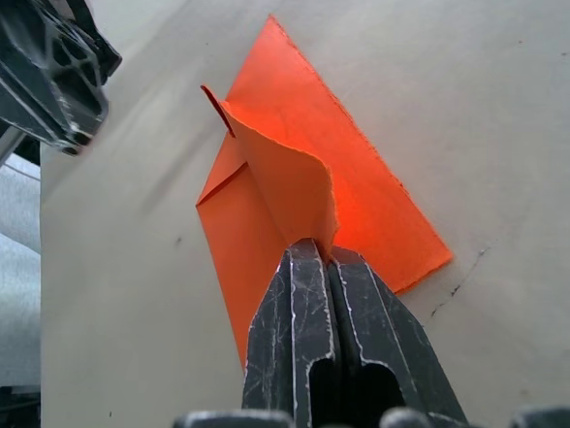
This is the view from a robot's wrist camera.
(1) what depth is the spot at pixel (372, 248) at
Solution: 10.9 cm
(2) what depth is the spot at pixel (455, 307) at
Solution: 9.2 cm
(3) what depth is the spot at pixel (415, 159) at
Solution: 11.0 cm
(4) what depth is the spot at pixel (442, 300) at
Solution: 9.4 cm
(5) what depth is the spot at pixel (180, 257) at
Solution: 16.6 cm
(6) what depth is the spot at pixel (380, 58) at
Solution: 13.0 cm
